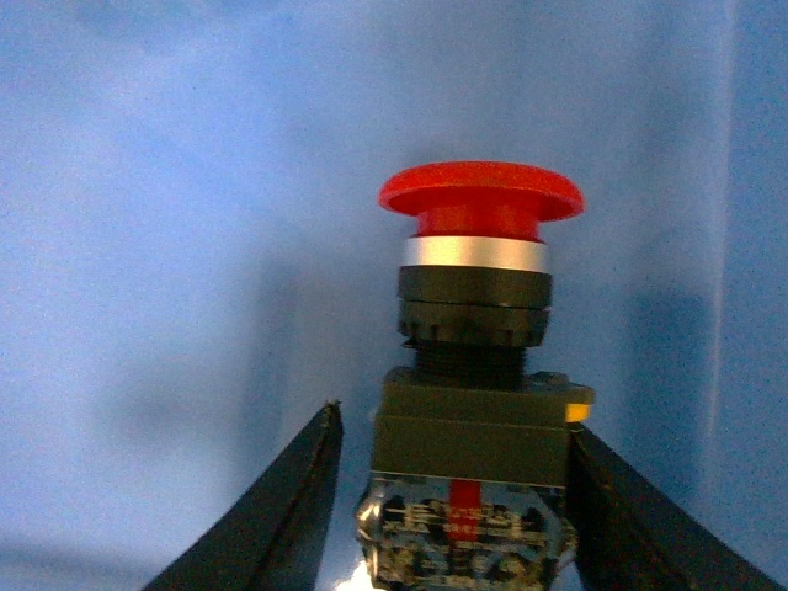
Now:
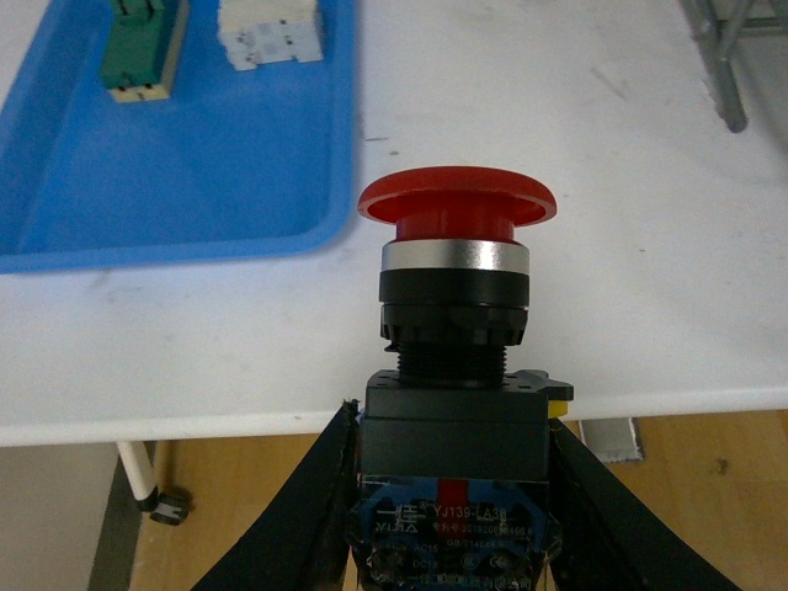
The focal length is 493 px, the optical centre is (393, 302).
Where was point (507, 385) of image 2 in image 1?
on the gripper
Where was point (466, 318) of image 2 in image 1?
moved
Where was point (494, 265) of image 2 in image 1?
moved
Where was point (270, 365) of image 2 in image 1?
out of view
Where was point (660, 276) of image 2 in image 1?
out of view
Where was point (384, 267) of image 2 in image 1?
moved
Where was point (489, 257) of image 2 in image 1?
moved
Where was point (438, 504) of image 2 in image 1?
moved
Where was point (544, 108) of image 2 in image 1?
out of view
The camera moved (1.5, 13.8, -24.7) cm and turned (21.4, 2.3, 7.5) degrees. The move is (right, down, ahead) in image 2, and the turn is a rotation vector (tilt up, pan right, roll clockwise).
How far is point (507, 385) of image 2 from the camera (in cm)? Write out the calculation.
Same point in image 1: it moves with the camera, so can't triangulate
Estimated depth ≈ 8.4 cm
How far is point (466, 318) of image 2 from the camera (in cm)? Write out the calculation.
Same point in image 1: it moved, so can't triangulate
Estimated depth ≈ 8.0 cm
